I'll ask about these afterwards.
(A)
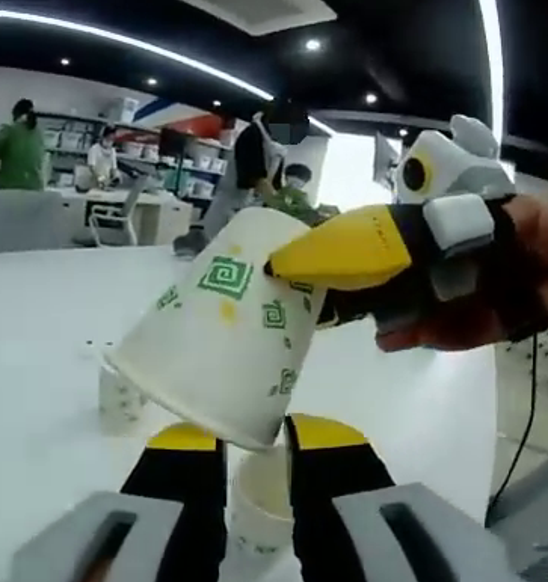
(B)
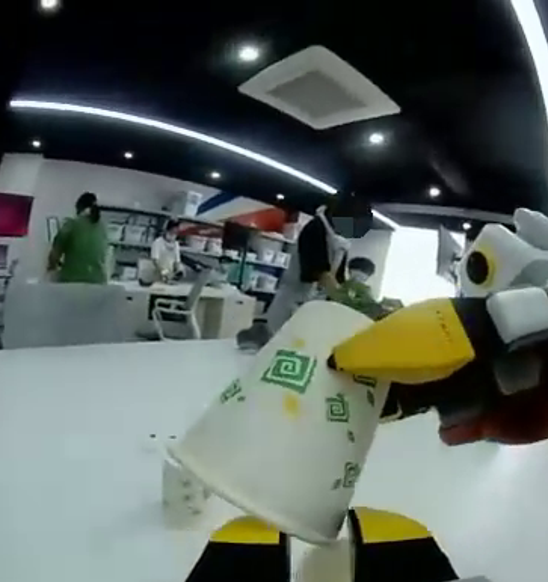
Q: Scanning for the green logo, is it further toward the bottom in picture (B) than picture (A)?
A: yes
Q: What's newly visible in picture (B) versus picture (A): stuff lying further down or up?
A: up
